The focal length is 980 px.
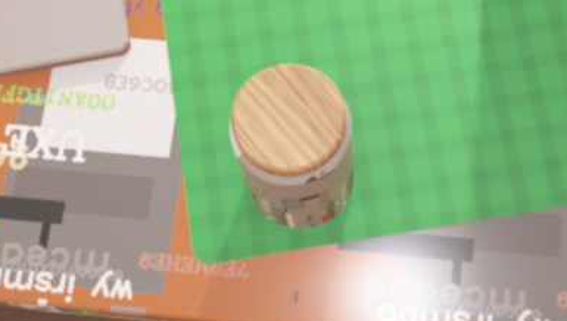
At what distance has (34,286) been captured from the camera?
0.76 meters

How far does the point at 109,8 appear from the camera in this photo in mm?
816

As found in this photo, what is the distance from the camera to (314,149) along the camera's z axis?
2.074ft

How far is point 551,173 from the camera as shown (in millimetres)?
750

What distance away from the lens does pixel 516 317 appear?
2.348ft

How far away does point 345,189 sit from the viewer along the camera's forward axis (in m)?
0.71

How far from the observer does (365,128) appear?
2.542 ft
